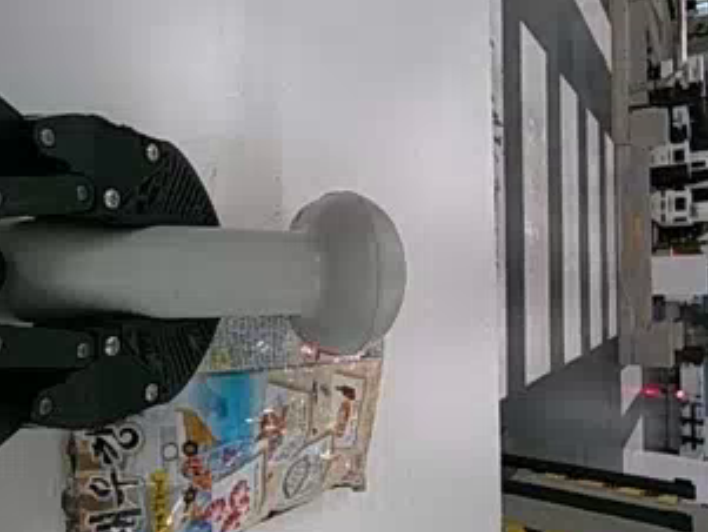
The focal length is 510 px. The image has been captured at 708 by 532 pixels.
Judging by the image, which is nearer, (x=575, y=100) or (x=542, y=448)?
(x=542, y=448)

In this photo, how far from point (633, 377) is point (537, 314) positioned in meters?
4.568

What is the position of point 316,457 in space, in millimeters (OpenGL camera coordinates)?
(-20, -104, -277)

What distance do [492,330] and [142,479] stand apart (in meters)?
0.488

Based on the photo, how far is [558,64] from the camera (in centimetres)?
385.7

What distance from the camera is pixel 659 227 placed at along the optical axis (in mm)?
8538

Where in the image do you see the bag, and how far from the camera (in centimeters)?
[252,453], 23.6 centimeters

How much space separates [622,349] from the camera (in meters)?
5.936

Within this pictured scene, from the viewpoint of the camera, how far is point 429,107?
1.669 feet

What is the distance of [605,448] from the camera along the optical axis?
16.608ft

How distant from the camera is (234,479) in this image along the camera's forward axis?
9.00 inches

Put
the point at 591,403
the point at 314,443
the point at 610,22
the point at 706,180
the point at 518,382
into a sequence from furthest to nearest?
the point at 706,180 > the point at 610,22 > the point at 591,403 > the point at 518,382 > the point at 314,443

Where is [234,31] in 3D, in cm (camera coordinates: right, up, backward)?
(-7.3, 14.2, -31.3)

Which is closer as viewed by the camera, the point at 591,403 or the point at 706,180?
the point at 591,403

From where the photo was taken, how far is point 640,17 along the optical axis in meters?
6.969

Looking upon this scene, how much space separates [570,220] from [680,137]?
5.308 meters

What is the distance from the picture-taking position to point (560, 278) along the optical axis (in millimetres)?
3778

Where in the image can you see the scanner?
[346, 274]

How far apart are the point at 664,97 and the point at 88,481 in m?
7.705
